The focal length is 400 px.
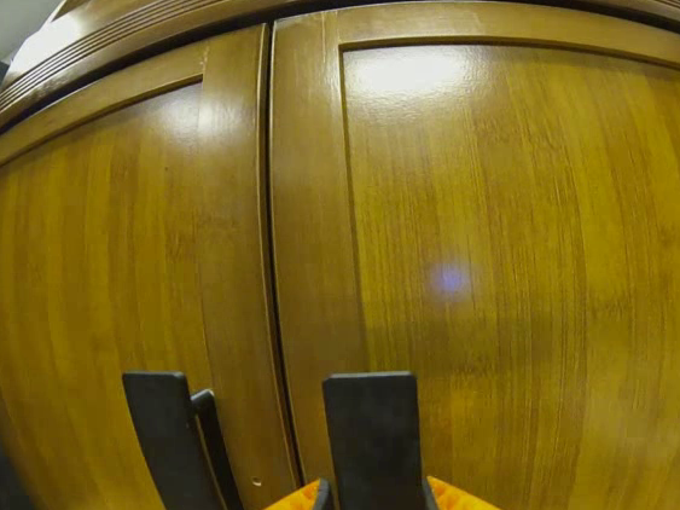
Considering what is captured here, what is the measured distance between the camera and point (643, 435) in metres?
0.126

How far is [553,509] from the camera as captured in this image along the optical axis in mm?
131

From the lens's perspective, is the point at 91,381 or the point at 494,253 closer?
the point at 494,253

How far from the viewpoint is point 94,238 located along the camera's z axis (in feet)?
0.604

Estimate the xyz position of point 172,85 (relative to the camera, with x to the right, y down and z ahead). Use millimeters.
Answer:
(-92, -108, 179)

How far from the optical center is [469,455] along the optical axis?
0.142 metres

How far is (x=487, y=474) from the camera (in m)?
0.140

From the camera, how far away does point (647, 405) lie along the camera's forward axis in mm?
127

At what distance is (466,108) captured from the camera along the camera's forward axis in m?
0.151

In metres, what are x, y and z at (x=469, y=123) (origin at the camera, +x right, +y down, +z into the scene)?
(0.054, -0.065, 0.151)

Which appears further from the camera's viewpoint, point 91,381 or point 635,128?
point 91,381

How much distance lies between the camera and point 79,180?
7.45 inches

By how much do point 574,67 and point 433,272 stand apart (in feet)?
0.455

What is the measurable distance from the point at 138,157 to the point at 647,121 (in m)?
0.261

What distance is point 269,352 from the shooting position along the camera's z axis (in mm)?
155

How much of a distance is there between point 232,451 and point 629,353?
0.189 m

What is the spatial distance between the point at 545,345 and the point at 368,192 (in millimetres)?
103

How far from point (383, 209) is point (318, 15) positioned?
12.6 centimetres

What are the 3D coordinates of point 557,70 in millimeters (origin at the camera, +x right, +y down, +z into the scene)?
(100, -105, 145)

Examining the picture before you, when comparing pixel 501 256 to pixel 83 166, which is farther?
pixel 83 166

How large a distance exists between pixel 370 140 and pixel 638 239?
129 millimetres
